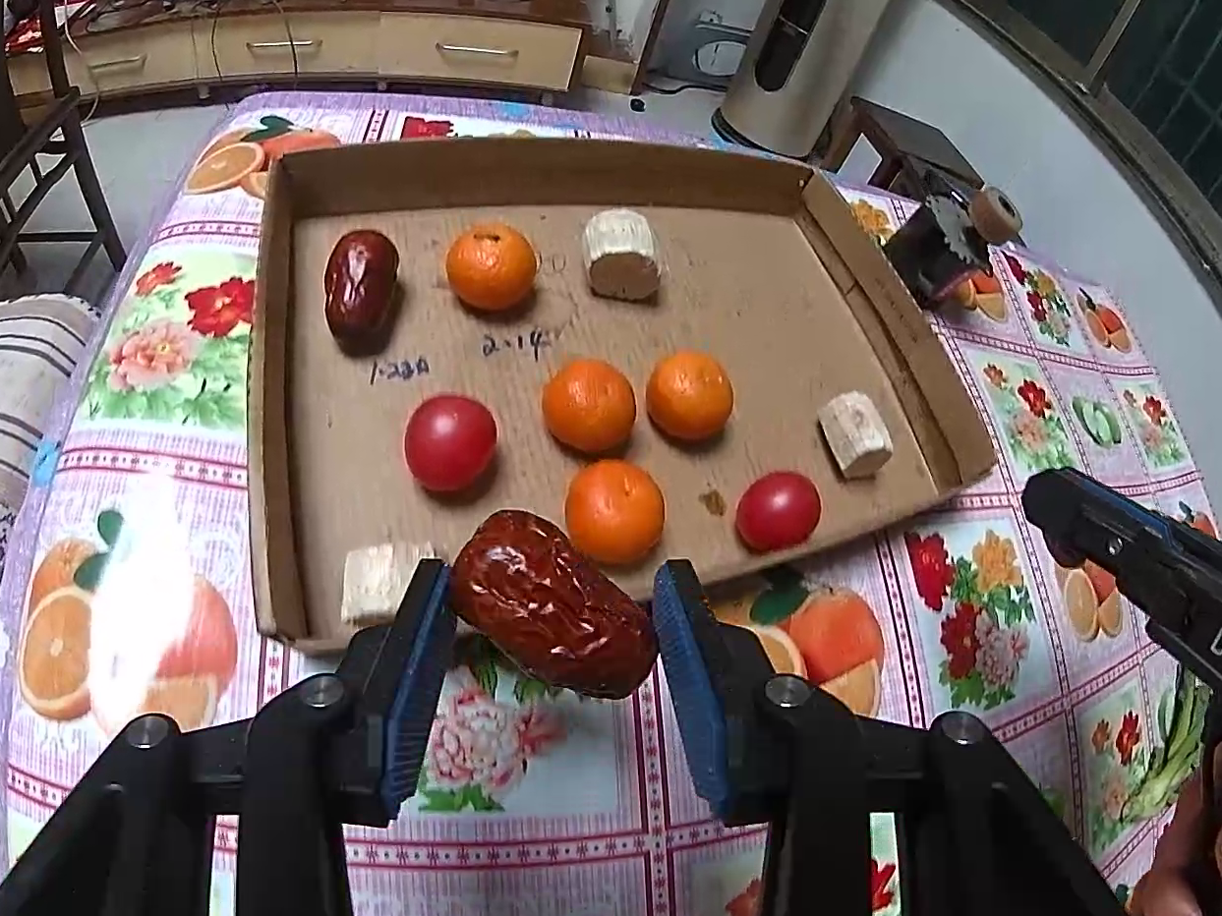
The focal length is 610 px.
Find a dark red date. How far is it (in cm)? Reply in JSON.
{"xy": [550, 617], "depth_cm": 10.2}
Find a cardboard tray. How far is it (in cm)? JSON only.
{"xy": [889, 308], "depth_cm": 28.2}
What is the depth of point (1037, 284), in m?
0.405
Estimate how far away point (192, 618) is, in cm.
16.3
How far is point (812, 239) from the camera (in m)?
0.329
